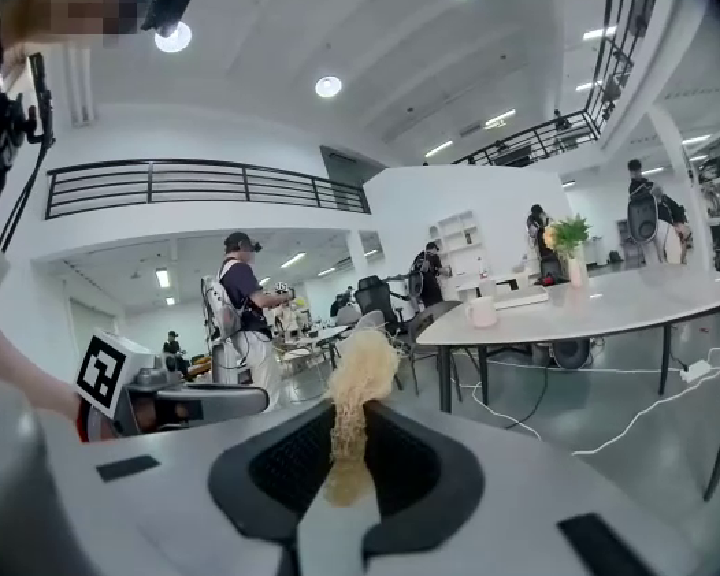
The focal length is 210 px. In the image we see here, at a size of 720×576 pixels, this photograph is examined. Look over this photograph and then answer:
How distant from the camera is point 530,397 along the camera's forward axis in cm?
103.7

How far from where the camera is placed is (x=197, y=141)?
2.47 metres

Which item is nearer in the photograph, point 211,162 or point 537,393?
point 537,393

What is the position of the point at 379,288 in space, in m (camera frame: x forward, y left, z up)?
(2.779, -0.268, 0.000)

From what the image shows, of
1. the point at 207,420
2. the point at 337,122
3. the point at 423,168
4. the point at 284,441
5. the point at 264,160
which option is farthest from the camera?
the point at 337,122

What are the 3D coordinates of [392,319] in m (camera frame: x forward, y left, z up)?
(2.701, -0.428, -0.417)

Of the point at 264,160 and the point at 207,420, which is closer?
the point at 207,420

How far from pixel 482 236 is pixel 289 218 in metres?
3.38

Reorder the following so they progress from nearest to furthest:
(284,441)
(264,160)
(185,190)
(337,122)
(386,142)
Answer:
(284,441) → (185,190) → (264,160) → (337,122) → (386,142)

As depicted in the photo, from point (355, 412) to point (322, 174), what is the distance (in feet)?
15.99

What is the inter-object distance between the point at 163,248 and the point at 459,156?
7.01 meters

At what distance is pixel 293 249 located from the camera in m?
4.43

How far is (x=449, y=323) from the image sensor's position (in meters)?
0.80

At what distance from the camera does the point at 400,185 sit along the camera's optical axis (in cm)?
414.9

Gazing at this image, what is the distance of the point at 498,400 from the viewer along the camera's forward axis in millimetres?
1156

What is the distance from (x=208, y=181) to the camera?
2517mm

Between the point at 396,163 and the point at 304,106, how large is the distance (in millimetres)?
3211

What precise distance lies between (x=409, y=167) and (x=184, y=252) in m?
4.57

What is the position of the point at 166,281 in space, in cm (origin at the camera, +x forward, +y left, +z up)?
(298.6, 360.8, 16.0)

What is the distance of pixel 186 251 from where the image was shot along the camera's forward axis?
2769 millimetres

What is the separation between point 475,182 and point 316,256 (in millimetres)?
3778

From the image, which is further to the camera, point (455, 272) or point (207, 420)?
point (455, 272)

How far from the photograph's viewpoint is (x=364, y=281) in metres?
2.81
